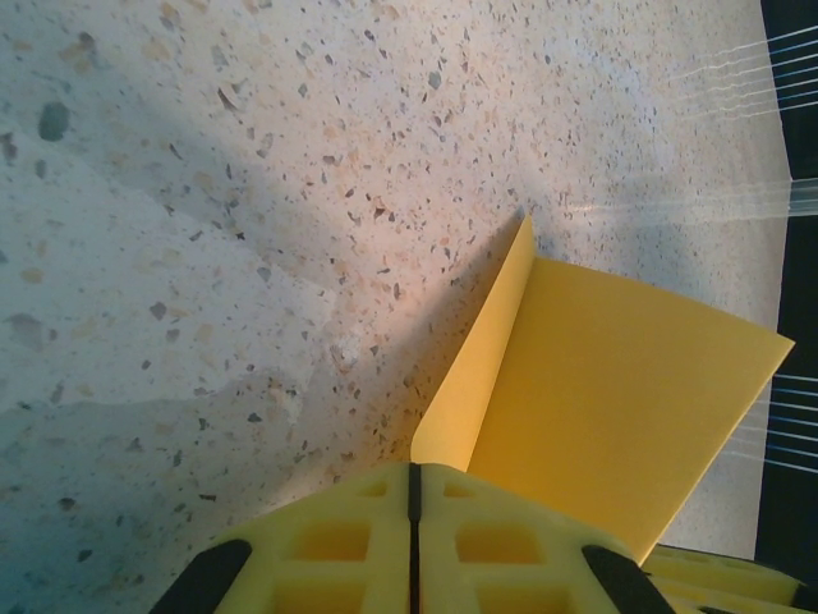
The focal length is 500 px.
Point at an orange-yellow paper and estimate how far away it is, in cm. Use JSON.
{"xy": [594, 390], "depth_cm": 13.3}
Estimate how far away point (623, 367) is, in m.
0.132
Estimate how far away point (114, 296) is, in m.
0.074
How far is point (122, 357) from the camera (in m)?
0.075
